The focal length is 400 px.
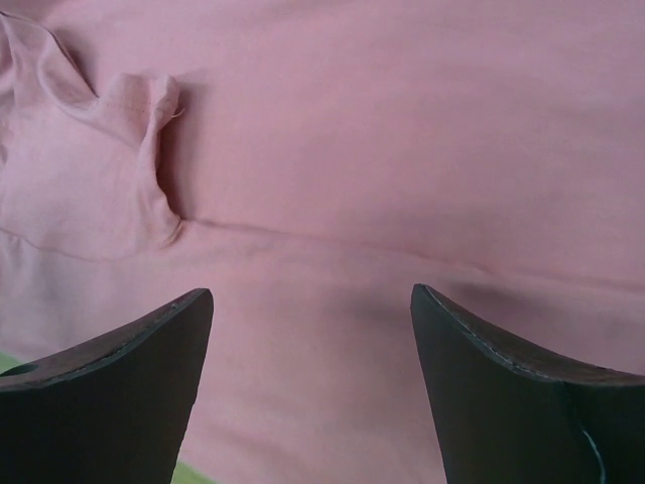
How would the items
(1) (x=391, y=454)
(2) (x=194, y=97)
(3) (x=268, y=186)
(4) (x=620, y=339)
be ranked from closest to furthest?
(4) (x=620, y=339)
(1) (x=391, y=454)
(3) (x=268, y=186)
(2) (x=194, y=97)

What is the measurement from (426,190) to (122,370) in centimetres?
13.7

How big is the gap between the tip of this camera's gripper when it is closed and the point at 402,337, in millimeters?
58

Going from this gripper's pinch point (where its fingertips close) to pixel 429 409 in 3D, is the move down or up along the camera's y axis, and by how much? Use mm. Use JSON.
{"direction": "down", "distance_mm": 55}

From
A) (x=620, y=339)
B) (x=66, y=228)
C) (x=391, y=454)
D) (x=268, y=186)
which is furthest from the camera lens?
(x=66, y=228)

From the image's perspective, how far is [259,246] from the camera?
21.8 cm

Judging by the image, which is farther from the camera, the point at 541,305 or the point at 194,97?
the point at 194,97

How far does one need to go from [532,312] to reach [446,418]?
7.2 centimetres

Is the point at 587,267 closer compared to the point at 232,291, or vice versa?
the point at 587,267

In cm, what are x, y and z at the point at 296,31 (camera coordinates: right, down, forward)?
(-1.4, -11.0, 20.4)

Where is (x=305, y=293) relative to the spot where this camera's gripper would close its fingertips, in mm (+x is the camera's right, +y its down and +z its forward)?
(-4, 6, 57)

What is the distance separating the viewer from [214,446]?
239mm

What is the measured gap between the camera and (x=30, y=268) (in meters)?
0.332

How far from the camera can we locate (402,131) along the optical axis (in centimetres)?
18.0

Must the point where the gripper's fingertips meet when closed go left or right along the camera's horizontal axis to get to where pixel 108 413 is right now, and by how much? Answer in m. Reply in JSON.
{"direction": "left", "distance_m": 0.038}

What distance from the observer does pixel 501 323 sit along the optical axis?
16.3 cm

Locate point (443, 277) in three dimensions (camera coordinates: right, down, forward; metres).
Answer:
(0.052, 0.014, 0.173)

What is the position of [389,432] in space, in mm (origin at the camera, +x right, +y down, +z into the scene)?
(31, 88, 186)

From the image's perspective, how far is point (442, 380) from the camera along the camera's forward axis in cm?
11.3

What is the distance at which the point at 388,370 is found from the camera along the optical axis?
186 millimetres

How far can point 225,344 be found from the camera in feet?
0.759

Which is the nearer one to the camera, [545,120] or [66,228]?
[545,120]

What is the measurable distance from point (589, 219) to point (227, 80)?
19.3 cm

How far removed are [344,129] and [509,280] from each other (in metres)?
0.102

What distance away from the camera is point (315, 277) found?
203 mm

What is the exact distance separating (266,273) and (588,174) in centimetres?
15.3

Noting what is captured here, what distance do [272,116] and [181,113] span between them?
2.71 inches
